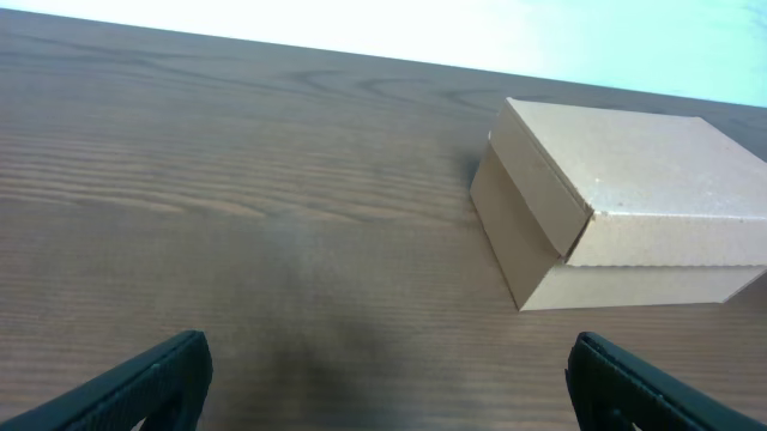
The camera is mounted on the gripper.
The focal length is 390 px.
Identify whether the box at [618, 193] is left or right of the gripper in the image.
I'd say right.
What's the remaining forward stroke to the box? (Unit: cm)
Looks like 14 centimeters.
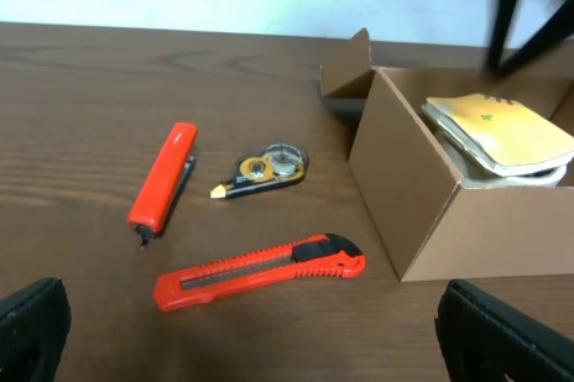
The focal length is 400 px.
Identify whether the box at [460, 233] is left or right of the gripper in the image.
I'd say right.
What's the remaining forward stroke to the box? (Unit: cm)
Looks like 14 centimeters.
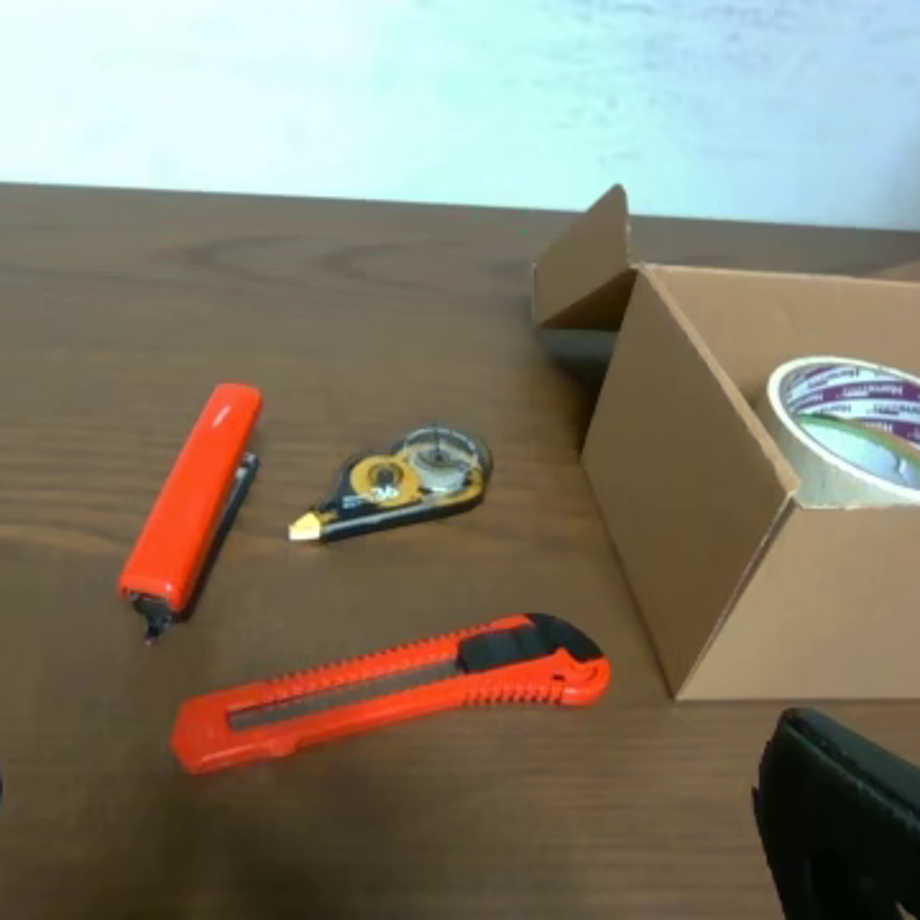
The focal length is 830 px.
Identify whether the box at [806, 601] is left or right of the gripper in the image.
I'd say right.
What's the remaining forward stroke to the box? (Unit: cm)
Looks like 14 centimeters.
